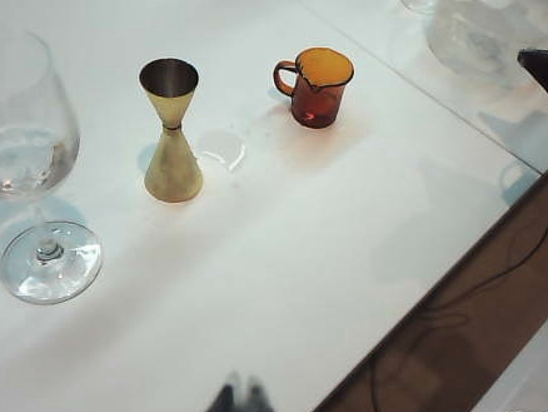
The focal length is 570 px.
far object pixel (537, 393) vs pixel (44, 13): pixel (44, 13)
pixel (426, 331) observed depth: 1181 mm
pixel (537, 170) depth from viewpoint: 586 mm
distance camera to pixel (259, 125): 576 mm
